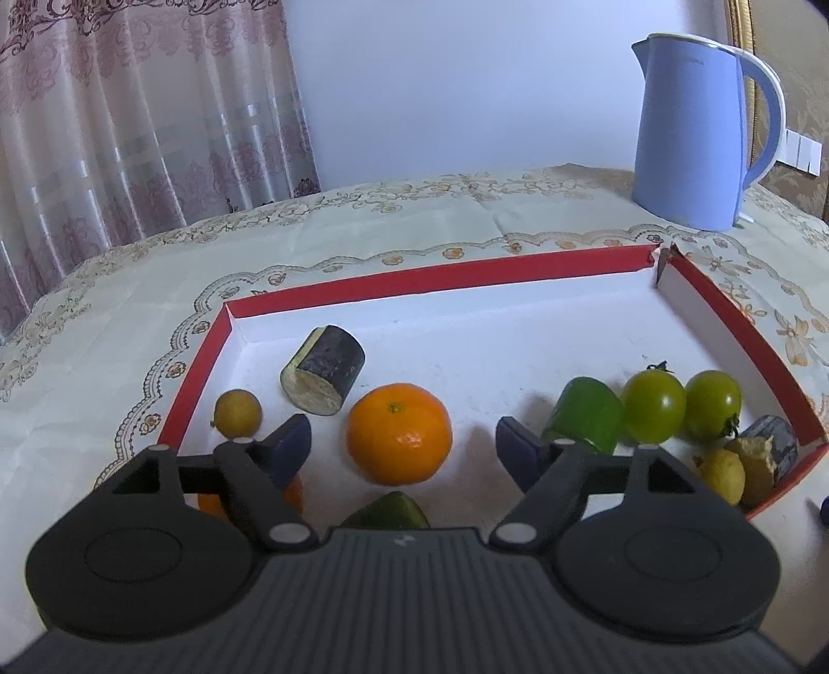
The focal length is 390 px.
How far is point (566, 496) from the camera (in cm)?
7.0
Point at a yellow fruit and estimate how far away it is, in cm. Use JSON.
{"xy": [237, 412], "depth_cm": 17.3}
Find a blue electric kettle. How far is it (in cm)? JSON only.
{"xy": [692, 179], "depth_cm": 31.7}
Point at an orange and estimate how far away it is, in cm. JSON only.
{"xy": [398, 434], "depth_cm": 13.9}
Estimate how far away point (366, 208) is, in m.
0.44
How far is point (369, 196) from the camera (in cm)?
47.7
